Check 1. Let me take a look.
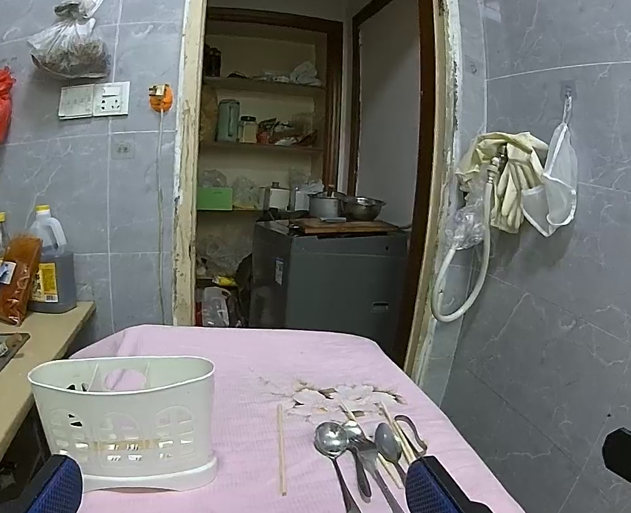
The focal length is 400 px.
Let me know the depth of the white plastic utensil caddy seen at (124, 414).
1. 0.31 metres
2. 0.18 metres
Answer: 1.
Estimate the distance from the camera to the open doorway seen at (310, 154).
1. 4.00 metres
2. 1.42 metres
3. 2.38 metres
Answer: 3.
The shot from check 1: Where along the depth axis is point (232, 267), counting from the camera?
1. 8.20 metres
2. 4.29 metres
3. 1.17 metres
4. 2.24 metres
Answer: 4.
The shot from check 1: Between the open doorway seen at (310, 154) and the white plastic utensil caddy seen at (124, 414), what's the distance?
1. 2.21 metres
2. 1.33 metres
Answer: 1.
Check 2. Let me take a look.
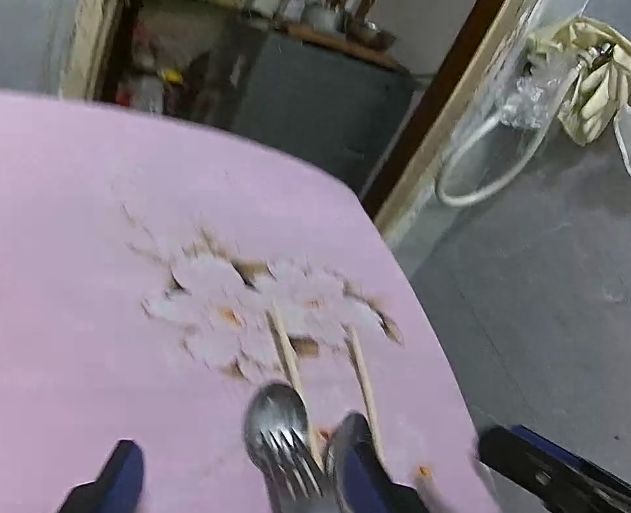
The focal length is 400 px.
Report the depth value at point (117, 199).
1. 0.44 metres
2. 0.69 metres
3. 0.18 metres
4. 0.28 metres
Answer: 4.
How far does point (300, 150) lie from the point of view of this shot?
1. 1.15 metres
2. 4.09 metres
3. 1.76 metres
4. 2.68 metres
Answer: 1.
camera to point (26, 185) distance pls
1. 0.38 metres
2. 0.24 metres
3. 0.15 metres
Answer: 2.
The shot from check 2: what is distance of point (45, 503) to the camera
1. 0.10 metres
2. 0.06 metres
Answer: 1.
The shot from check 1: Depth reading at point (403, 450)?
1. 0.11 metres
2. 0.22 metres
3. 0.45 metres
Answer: 3.
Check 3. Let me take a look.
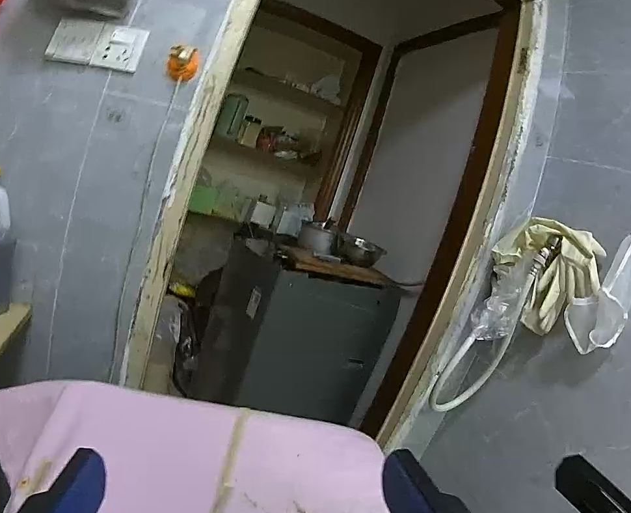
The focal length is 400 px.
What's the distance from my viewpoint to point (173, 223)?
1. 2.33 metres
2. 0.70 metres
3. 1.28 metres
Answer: 2.
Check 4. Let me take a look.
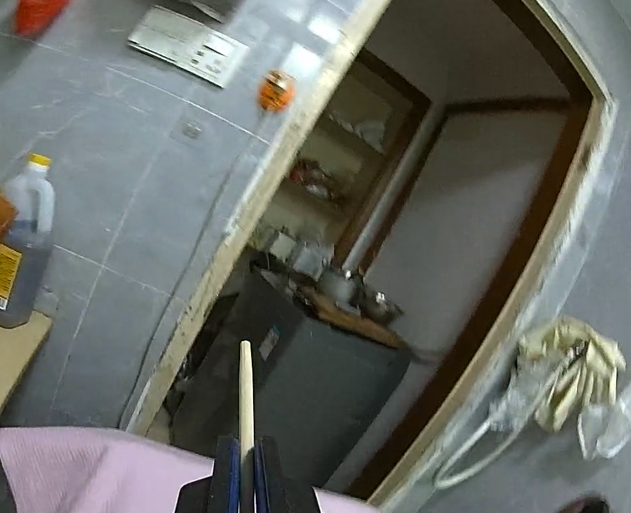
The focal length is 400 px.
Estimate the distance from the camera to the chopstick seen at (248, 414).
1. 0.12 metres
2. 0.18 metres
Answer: 1.
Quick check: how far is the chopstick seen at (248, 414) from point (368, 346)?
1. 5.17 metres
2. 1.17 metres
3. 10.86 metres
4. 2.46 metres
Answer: 2.
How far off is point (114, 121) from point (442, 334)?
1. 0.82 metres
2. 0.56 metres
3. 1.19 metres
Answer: 3.
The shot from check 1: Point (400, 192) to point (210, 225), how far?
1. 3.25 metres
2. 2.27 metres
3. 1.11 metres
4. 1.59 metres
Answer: 3.
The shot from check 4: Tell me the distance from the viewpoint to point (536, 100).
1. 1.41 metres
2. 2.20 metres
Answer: 1.
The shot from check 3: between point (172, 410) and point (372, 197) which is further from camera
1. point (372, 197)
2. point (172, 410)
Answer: 1.
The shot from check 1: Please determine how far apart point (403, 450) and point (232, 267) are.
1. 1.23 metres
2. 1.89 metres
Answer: 2.
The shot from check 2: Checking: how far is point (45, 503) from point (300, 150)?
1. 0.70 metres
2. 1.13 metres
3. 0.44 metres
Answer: 2.
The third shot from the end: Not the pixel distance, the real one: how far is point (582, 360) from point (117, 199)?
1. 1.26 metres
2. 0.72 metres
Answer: 2.
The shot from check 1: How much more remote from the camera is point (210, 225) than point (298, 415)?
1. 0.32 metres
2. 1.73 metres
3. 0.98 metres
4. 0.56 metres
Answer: 2.
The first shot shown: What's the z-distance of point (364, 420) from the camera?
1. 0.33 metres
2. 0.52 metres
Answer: 2.
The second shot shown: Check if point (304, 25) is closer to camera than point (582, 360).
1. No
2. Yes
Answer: 1.
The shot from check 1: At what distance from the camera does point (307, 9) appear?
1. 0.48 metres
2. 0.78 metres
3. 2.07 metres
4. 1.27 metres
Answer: 3.
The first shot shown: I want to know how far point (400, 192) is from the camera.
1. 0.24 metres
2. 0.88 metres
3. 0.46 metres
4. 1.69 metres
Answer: 4.
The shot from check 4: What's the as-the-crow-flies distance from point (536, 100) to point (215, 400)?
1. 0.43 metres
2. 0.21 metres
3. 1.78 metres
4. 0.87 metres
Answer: 3.
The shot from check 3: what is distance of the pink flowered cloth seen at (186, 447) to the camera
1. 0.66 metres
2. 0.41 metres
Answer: 2.
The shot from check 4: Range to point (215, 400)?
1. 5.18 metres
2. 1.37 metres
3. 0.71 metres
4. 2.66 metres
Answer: 2.
